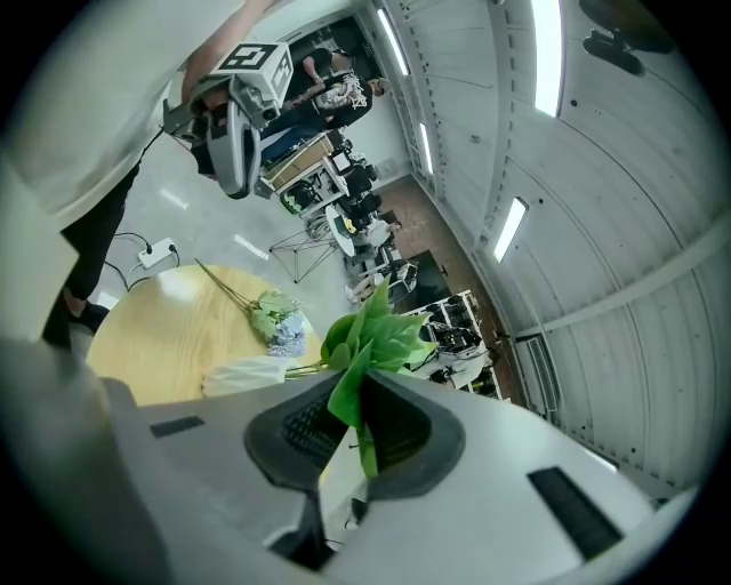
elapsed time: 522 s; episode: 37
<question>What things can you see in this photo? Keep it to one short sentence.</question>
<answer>I can see a round wooden table, artificial-looking flowers and leaves, a white vase-like object, grippers, a power strip, people, cluttered shelves and ceiling lights.</answer>
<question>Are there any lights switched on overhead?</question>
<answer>Yes, several long white ceiling lights are on.</answer>
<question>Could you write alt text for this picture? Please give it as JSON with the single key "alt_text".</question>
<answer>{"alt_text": "Fisheye view from a gripper holding green leaves beside a round wooden table in a bright workshop with people in the background."}</answer>
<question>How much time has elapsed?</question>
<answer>522 seconds</answer>
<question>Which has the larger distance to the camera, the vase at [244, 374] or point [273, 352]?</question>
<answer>point [273, 352]</answer>
